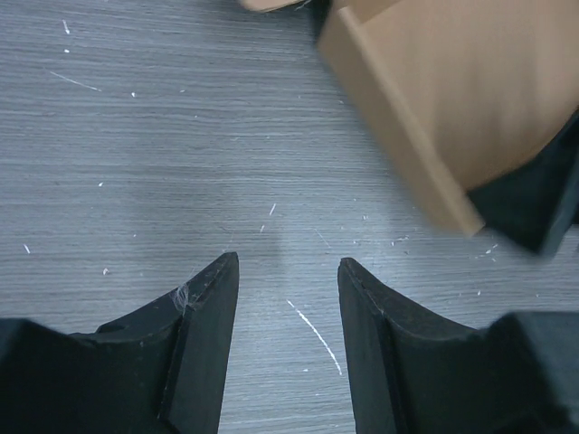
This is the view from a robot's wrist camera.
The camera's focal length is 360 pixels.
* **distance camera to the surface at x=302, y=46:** 28.9 cm
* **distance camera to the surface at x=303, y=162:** 28.9 cm
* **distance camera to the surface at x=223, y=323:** 11.7 cm
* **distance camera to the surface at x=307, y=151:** 29.0 cm
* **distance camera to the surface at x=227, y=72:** 28.0 cm
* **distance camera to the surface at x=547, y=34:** 32.6 cm
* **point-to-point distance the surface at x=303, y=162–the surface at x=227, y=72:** 9.3 cm
